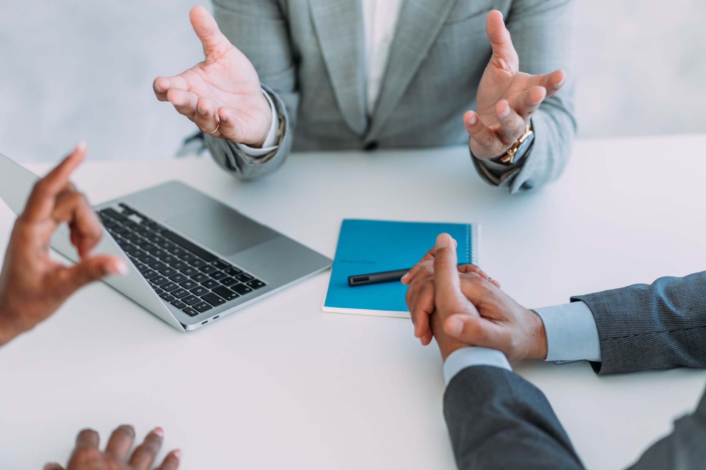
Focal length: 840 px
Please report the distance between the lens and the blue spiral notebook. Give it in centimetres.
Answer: About 105.1cm.
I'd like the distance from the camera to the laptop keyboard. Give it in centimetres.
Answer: About 103.9cm.
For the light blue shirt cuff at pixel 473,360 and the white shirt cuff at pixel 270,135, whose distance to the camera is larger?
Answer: The white shirt cuff.
